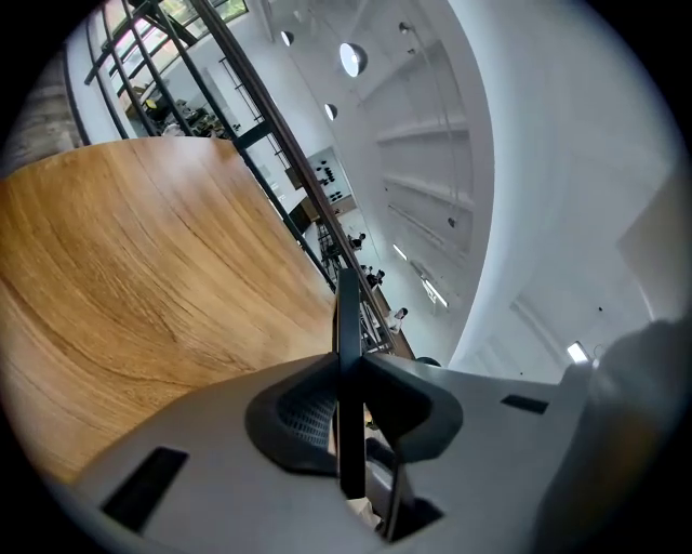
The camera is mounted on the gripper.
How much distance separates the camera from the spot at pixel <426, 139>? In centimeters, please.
~261.8 centimeters.
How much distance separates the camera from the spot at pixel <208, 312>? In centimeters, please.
~20.2 centimeters.
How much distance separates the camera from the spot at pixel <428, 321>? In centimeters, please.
~492.0 centimeters.
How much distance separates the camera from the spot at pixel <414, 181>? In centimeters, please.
~391.7 centimeters.
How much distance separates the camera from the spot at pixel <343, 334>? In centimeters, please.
~10.6 centimeters.
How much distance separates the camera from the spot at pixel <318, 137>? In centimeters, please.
~439.4 centimeters.
